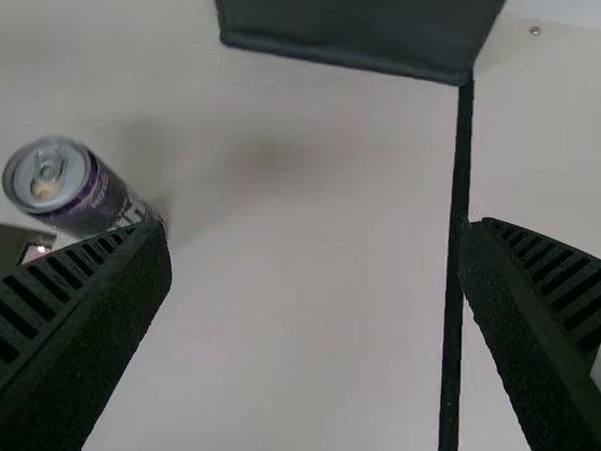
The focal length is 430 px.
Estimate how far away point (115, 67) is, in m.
0.468
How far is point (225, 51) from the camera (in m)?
0.488
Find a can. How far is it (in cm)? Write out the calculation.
Location: (55, 180)
Edges: (49, 224), (104, 164)
Size in the image = sqrt((104 - 49)^2 + (224 - 164)^2) = 81 px
Physical size: about 5.1 cm
Depth = focal length * physical size / size in the image = 430 * 5.1 / 81 = 27.1 cm
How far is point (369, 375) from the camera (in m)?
0.380
